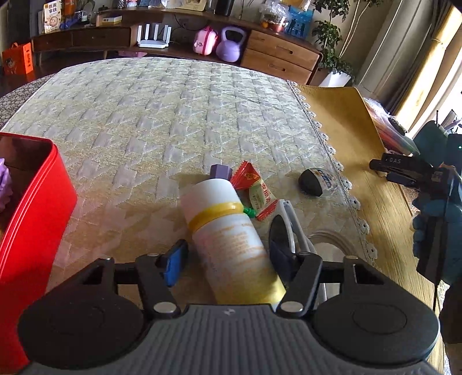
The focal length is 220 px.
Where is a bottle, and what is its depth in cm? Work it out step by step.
Location: (227, 230)
Edges: (200, 259), (257, 232)
Size in the image = √((257 − 200)² + (259 − 232)²) = 63 px
Real size ≈ 4.0 cm
Depth = focal length × real size / size in the image = 220 × 4.0 / 63 = 14.0 cm
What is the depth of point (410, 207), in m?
0.298
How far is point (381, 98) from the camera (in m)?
1.208
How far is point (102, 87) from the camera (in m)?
0.275
